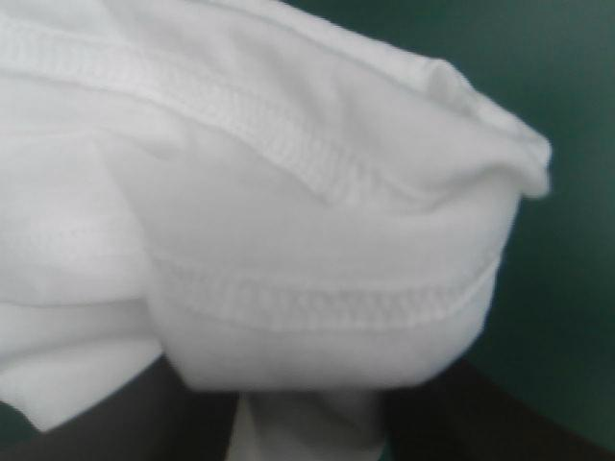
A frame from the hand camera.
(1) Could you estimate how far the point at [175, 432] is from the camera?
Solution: approximately 6.6 cm
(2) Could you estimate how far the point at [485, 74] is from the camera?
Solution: approximately 10.5 cm
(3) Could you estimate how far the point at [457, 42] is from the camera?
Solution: approximately 10.6 cm
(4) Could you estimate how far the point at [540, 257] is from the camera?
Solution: approximately 10.7 cm
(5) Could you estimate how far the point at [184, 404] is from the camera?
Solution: approximately 7.4 cm
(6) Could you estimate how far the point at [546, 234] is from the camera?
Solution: approximately 10.6 cm
